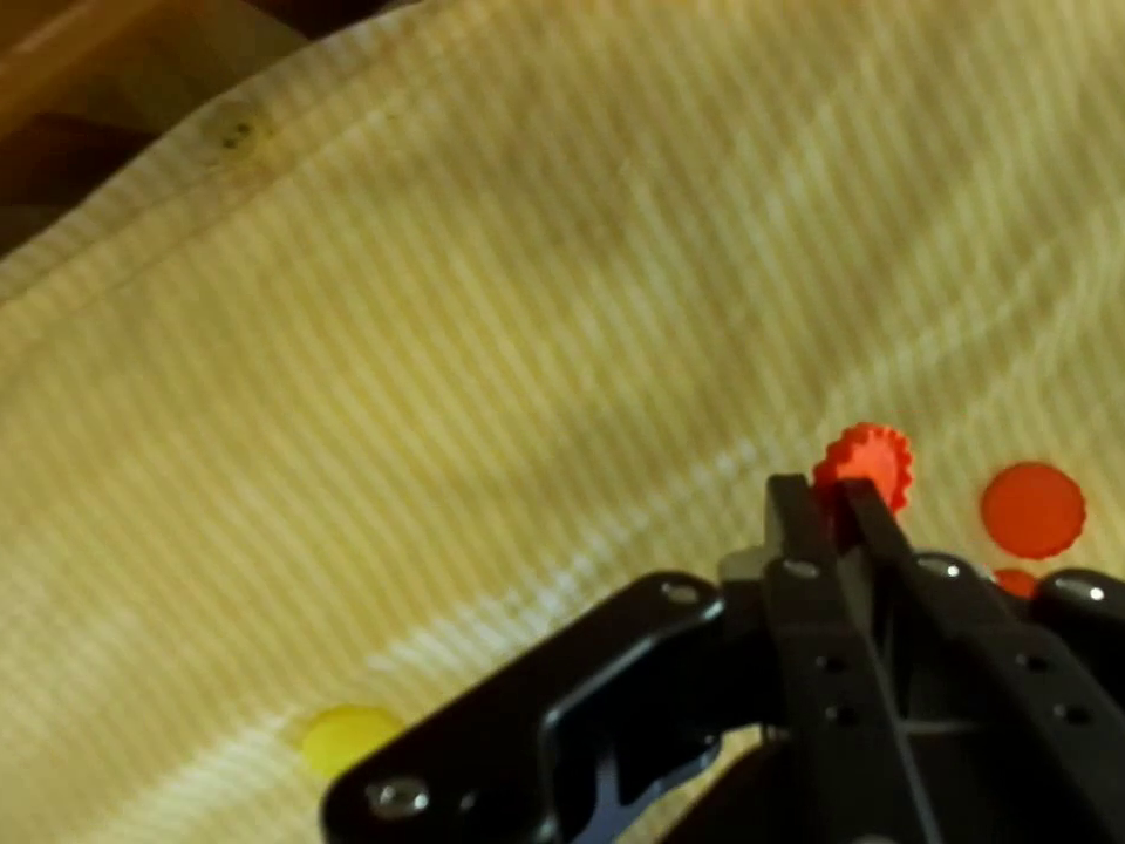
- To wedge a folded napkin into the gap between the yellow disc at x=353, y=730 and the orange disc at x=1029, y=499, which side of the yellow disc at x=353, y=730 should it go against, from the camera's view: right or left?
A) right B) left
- A
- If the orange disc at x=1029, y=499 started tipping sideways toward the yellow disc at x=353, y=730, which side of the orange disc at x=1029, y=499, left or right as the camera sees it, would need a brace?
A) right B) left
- B
